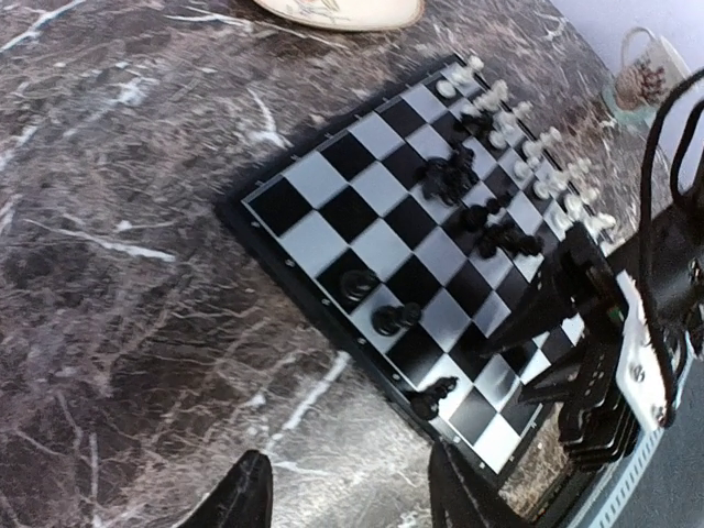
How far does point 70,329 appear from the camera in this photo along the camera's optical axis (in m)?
0.190

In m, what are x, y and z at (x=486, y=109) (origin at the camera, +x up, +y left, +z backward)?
(0.145, -0.134, -0.313)

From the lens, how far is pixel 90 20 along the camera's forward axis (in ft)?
0.793

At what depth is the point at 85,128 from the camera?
22.1 cm

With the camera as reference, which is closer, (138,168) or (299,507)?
(299,507)

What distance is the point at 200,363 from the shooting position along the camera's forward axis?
0.690 ft

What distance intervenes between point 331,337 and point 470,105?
0.782ft

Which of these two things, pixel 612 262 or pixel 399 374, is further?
pixel 399 374

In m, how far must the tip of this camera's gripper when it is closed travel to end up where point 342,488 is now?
0.150

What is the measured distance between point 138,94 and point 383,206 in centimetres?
20.6

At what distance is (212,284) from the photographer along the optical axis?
0.224 m

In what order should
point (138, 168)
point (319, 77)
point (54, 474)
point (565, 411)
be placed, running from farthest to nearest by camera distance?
point (319, 77), point (138, 168), point (54, 474), point (565, 411)

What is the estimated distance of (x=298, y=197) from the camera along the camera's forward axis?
23.8 cm

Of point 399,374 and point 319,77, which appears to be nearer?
point 399,374

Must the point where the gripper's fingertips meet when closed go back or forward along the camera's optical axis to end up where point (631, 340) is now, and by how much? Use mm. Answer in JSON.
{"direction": "forward", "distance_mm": 28}

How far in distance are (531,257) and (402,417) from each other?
0.540 feet

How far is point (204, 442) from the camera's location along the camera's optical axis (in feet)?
0.651

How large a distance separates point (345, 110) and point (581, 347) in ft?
0.823

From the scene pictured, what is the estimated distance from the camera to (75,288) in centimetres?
19.7

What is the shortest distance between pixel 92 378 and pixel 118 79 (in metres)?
0.223

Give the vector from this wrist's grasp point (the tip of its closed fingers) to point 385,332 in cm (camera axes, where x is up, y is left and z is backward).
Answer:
(1.4, -2.3, -13.1)

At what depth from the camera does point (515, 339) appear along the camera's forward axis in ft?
0.671

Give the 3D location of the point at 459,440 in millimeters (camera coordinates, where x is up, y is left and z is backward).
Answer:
(-117, -78, -226)

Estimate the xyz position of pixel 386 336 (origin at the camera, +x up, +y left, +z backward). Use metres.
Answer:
(-0.043, -0.027, -0.227)

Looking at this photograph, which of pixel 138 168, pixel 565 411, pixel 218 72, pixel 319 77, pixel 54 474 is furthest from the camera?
pixel 319 77

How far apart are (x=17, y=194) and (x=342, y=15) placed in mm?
317

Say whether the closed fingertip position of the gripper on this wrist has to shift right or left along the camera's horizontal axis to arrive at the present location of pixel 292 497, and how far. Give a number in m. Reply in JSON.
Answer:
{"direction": "left", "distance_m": 0.034}
